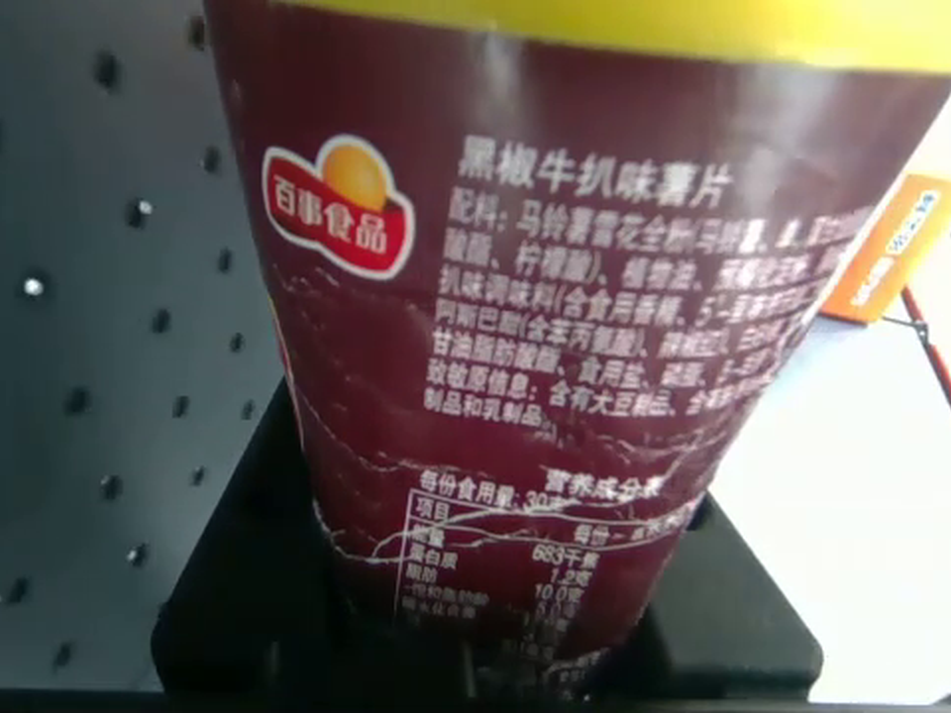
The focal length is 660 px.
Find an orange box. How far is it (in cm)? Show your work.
Position in the image: (930, 201)
Edge pixels: (854, 320), (941, 178)
Size in the image = √((941 − 854)² + (320 − 178)²) = 167 px
Real size ≈ 9.4 cm
Depth = focal length × real size ÷ size in the image = 660 × 9.4 ÷ 167 = 37.1 cm
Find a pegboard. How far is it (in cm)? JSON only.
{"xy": [22, 365], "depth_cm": 9.5}
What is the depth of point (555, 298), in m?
0.044
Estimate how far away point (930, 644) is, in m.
0.258
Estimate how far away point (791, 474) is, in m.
0.331
